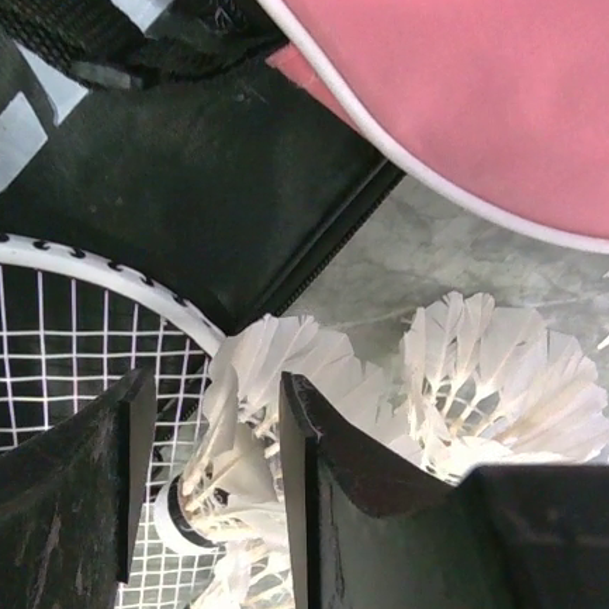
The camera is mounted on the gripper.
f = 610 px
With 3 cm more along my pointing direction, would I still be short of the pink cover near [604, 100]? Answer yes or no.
No

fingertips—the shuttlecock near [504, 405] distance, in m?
roughly 0.098 m

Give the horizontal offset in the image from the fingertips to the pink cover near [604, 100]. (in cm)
7.2 cm right, approximately.

